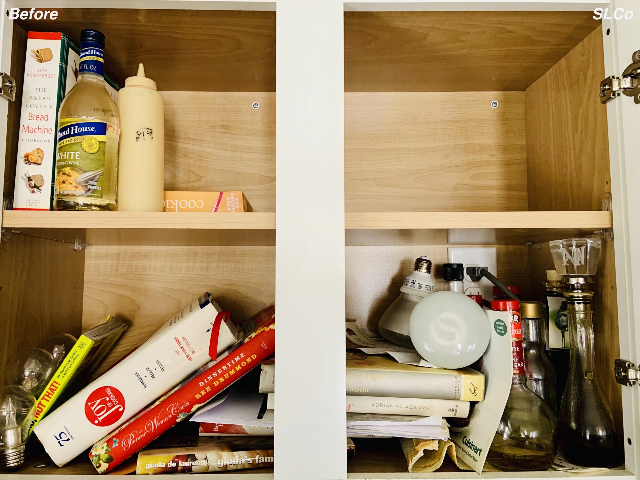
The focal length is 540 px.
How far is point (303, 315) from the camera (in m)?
0.581
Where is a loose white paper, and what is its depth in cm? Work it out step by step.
Position in the image: (494, 395)
Endpoints: (471, 467), (505, 312)
Apparent size = √((505 - 471)² + (467 - 312)²) = 159 px
Real size ≈ 18.6 cm
Depth = focal length × real size / apparent size = 540 × 18.6 / 159 = 63.2 cm
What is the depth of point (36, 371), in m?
0.669
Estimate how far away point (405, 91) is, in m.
0.878
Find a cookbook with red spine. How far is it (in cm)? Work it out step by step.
Position in the image: (182, 401)
Endpoints: (94, 465), (274, 334)
Apparent size = √((274 - 94)² + (465 - 334)²) = 223 px
Real size ≈ 26.3 cm
Depth = focal length × real size / apparent size = 540 × 26.3 / 223 = 63.7 cm
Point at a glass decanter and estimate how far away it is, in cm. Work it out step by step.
Position in the image: (582, 381)
Endpoints: (574, 238), (591, 465)
Apparent size = √((591 - 574)² + (465 - 238)²) = 228 px
Real size ≈ 26.8 cm
Depth = focal length × real size / apparent size = 540 × 26.8 / 228 = 63.5 cm
